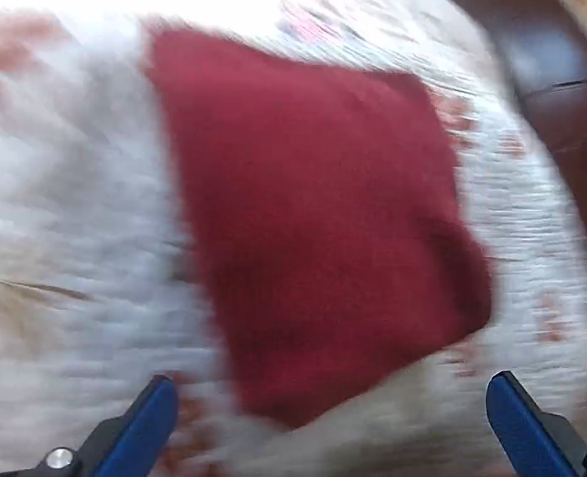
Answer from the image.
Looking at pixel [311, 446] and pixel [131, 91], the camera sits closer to pixel [311, 446].
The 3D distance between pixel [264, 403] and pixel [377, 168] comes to 6.5 inches.
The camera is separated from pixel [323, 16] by 31.7 inches.
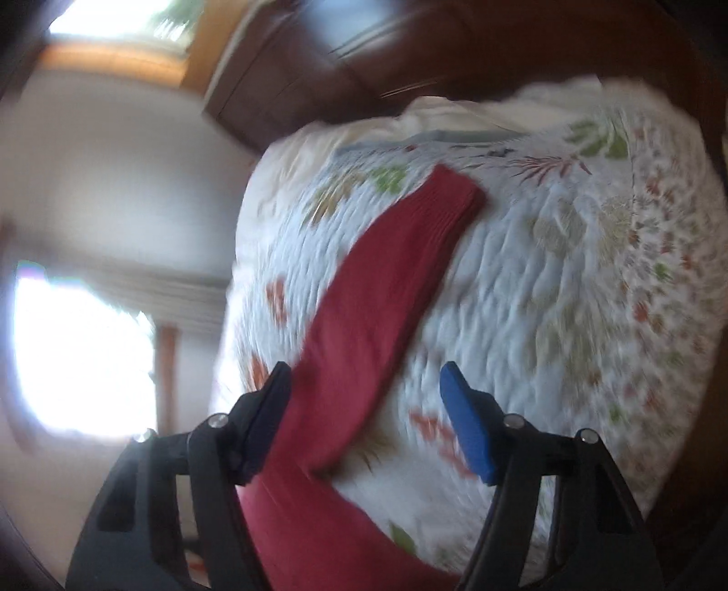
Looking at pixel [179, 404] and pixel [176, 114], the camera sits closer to pixel [176, 114].
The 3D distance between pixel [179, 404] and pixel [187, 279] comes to 42.3 inches.
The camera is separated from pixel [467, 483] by 7.7 inches.
